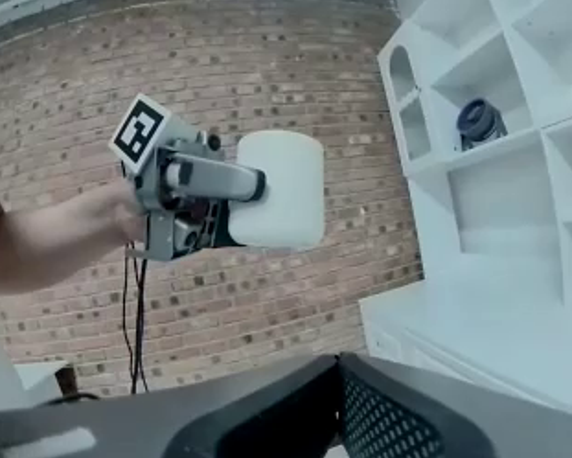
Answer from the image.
<question>Identify the one closer to the camera: the spot at pixel [210, 195] or the spot at pixel [392, 348].</question>
<answer>spot at pixel [210, 195]</answer>
<question>Which one is less deep in the scene, the spot at pixel [219, 256] or the spot at pixel [304, 186]?</question>
<answer>spot at pixel [304, 186]</answer>
<question>Which of the spot at pixel [284, 171] and the spot at pixel [343, 13] is the camera farther from?</question>
<answer>spot at pixel [343, 13]</answer>
<question>Estimate depth: the spot at pixel [525, 219]. Report lengths in mm. Roughly is fine.</question>
<answer>844</answer>
<question>Kindly provide the distance between the spot at pixel [284, 171] and the spot at pixel [392, 348]. Report lengths in mm. Roughly is fine.</question>
<answer>891</answer>
<question>Q: distance between the spot at pixel [525, 219] and the spot at pixel [210, 195]? Report lengths in mm. Roughly is fine.</question>
<answer>1168</answer>
